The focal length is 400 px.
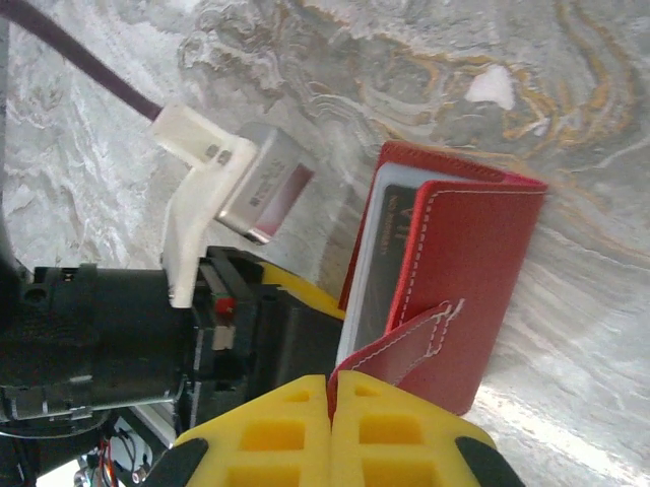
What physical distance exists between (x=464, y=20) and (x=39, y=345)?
0.216m

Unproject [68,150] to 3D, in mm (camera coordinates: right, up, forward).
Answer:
(-257, 93, 392)

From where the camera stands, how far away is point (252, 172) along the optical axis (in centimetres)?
14.8

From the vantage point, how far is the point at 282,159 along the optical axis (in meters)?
0.153

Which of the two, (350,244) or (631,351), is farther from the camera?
(350,244)

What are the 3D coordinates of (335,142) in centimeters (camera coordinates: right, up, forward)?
(0.5, 5.8, 22.5)

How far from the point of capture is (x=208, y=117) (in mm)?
279

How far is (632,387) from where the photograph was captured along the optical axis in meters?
0.161

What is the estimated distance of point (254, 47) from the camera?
0.250 m

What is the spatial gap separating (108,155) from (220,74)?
0.507 ft

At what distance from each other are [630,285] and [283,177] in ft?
0.476

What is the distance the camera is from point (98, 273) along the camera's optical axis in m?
0.154

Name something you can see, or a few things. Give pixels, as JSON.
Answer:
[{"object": "credit cards", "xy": [380, 254]}]

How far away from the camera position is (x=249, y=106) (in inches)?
10.14

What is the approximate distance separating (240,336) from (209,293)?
0.85 inches

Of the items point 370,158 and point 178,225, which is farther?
point 370,158

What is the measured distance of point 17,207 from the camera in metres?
0.473

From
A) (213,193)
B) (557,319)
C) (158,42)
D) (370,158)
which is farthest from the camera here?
(158,42)
